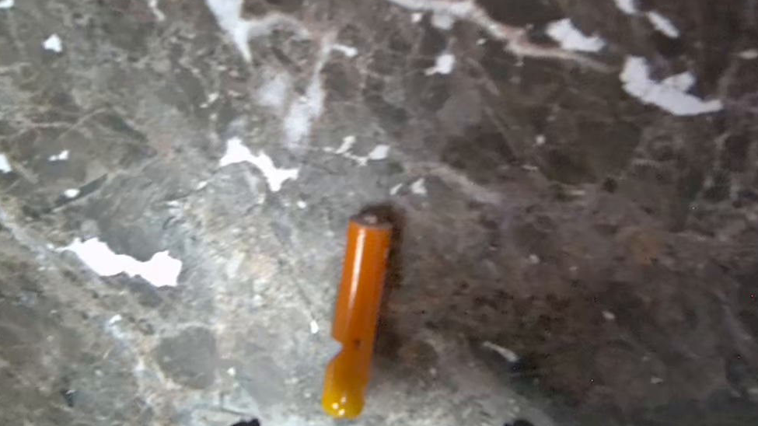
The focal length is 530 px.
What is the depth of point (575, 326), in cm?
12.0
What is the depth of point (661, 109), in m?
0.114
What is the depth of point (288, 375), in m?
0.132
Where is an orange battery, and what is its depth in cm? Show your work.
Position in the image: (358, 315)
Opposite edges: (340, 418), (373, 213)
Size in the image = sqrt((373 - 340)**2 + (418 - 213)**2) = 208 px
Physical size ~ 4.5 cm
Distance = focal length * physical size / size in the image = 530 * 4.5 / 208 = 11.5 cm
